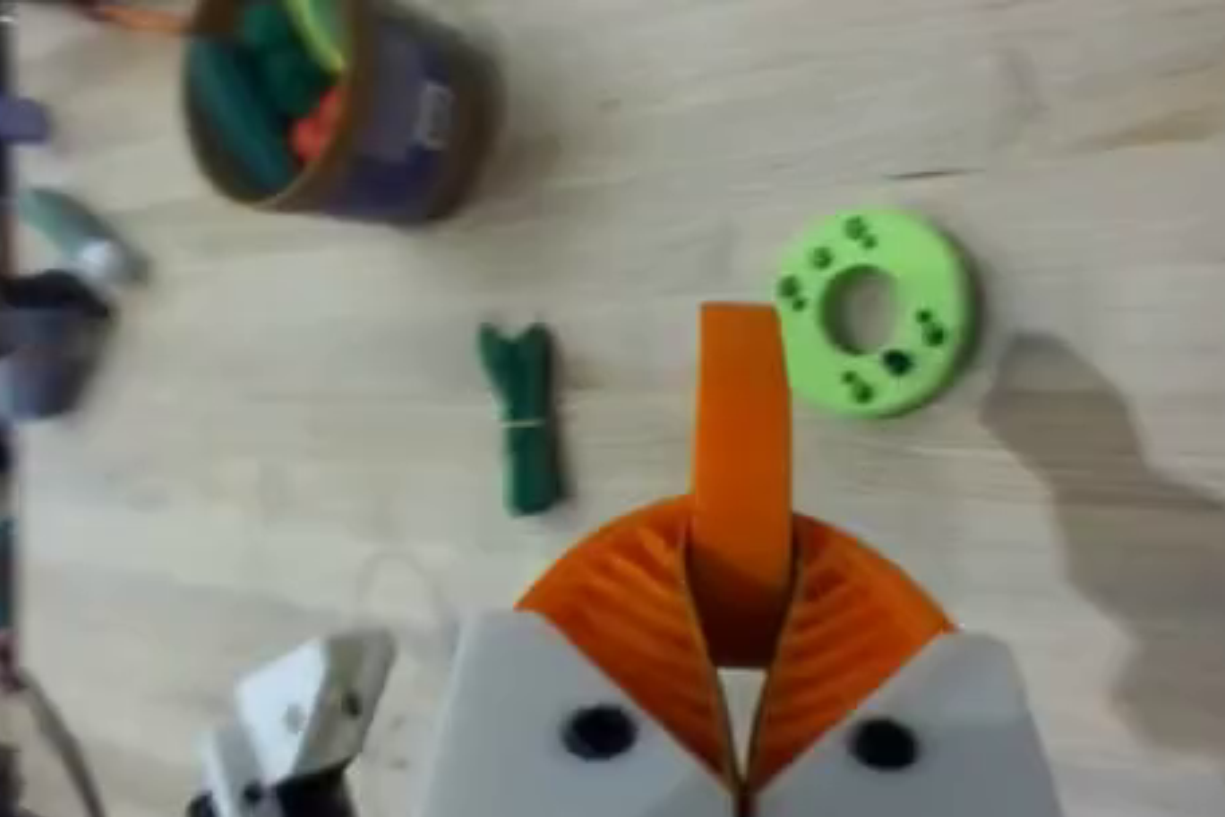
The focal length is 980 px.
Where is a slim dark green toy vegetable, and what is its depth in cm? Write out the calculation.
Pixel: (511, 353)
Opposite edges: (515, 337), (527, 514)
Size in pixels = √((527 - 515)² + (514 - 337)²) = 177 px
True size ≈ 9.2 cm
Depth = focal length · true size / size in pixels = 980 · 9.2 / 177 = 50.9 cm
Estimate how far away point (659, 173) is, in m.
0.49
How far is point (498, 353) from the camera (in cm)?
50.6
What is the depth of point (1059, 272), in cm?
38.8
